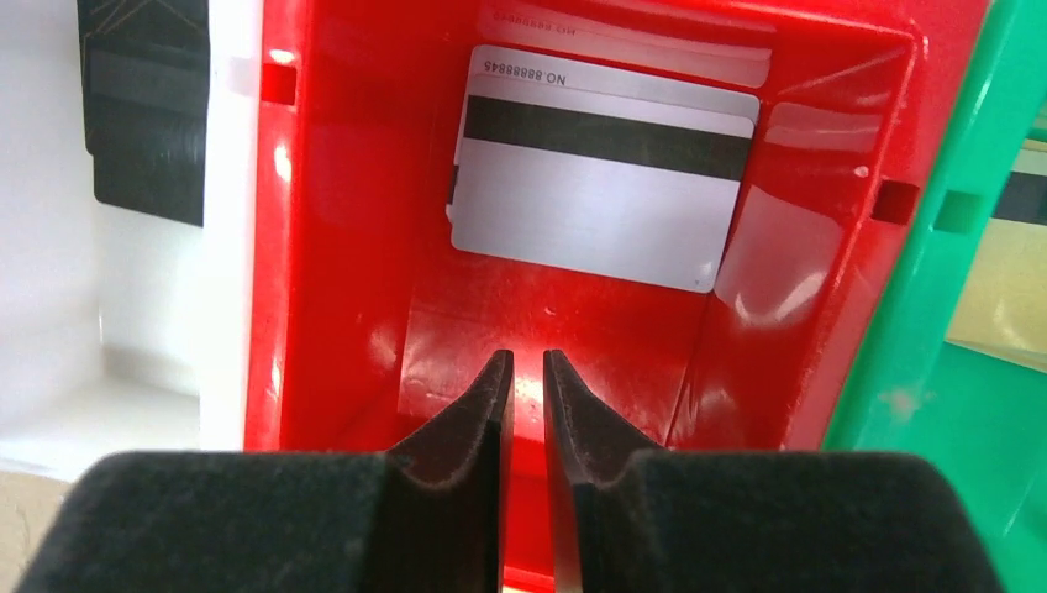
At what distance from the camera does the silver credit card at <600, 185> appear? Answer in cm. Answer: 16.4
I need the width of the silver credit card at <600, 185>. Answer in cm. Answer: 6.1
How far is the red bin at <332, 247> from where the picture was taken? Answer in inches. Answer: 4.8
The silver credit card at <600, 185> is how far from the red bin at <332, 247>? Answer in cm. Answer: 8.2
